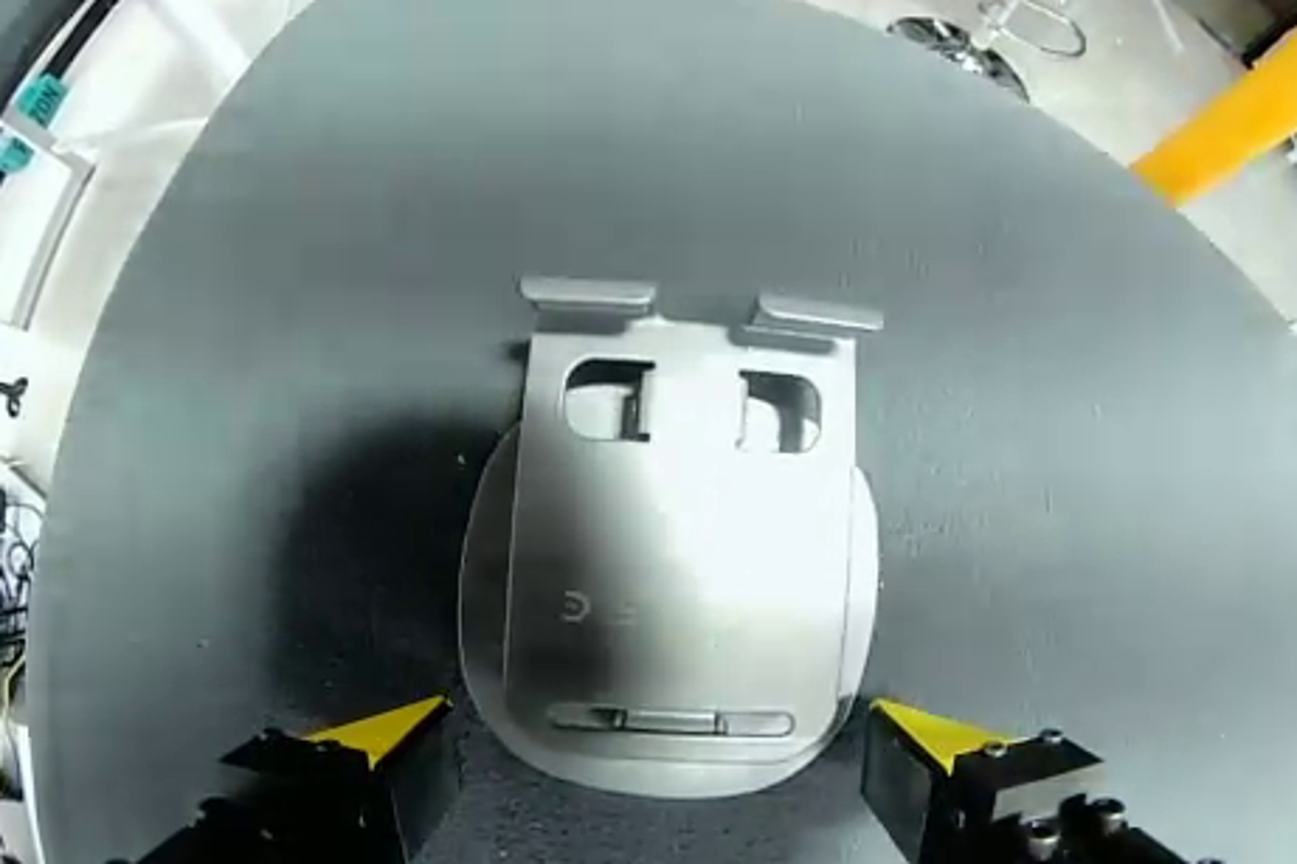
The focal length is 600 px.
the small grey metal phone stand seen at [668, 583] real width: 0.08 m
the small grey metal phone stand seen at [668, 583] z distance from camera: 0.10 m
